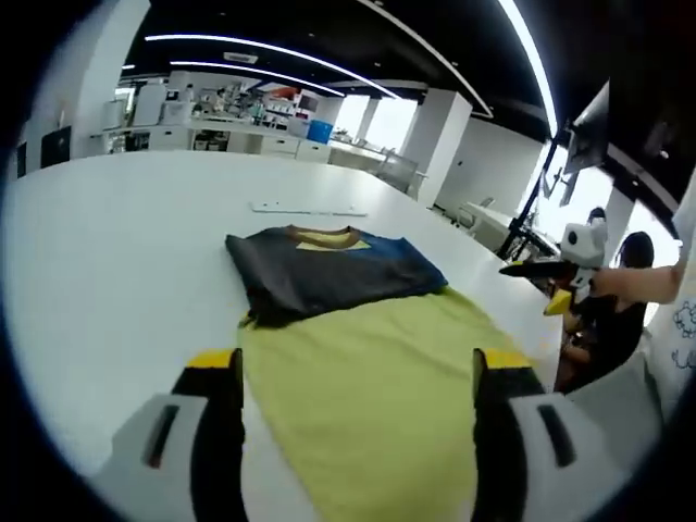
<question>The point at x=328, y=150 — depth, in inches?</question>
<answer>The depth is 97.2 inches.</answer>
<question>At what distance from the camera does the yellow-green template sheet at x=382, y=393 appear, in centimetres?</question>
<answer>Depth: 18.2 centimetres.</answer>
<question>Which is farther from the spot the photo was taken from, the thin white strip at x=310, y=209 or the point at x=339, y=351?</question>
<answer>The more distant is the thin white strip at x=310, y=209.</answer>
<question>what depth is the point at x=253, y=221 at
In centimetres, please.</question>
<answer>Approximately 37.5 centimetres.</answer>
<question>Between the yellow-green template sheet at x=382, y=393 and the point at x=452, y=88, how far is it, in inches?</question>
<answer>About 204.5 inches.</answer>
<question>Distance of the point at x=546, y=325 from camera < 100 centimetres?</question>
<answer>yep</answer>
